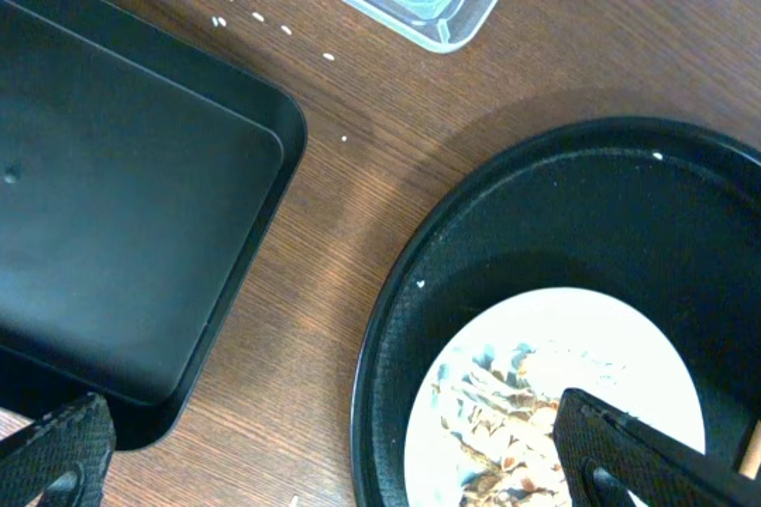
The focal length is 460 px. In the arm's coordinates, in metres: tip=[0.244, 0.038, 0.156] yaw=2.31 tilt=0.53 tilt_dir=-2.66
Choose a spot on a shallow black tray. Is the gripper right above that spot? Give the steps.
Shallow black tray: at (57, 211)
Going straight down, the gripper lands at: (292, 330)
Offset right in the picture ≈ -0.125 m
Offset up in the picture ≈ 0.064 m
Picture right, in the arm's axes = (cos(yaw), sin(yaw)) = (cos(2.31), sin(2.31)) = (-0.674, 0.739)
Picture up, in the arm's axes = (-sin(yaw), cos(yaw)) = (-0.739, -0.674)
Move = offset right * picture right + offset up * picture up = -0.125 * (-0.674, 0.739) + 0.064 * (-0.739, -0.674) = (0.037, -0.136) m
Goal = tip + move = (0.244, 0.038) + (0.037, -0.136) = (0.281, -0.098) m
Distance to move = sqrt(0.037^2 + (-0.136)^2) = 0.141 m
Lined up (within 0.02 m)? 0.141 >= 0.02, so no
